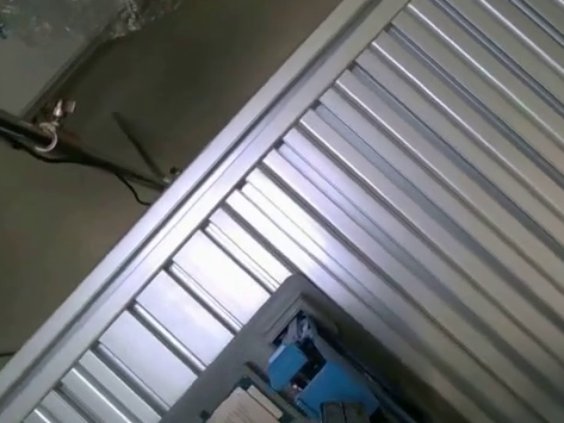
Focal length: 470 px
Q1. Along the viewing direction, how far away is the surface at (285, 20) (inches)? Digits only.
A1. 48.8

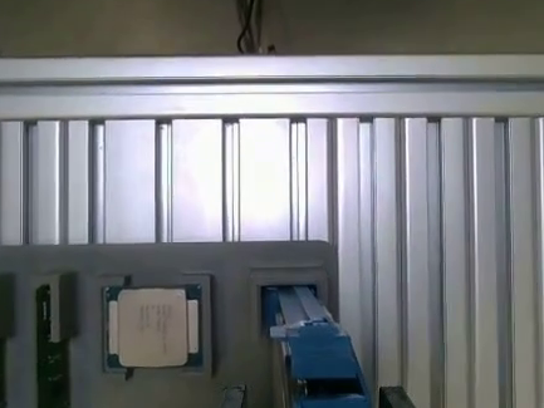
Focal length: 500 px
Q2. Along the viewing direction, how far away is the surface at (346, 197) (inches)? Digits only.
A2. 11.3

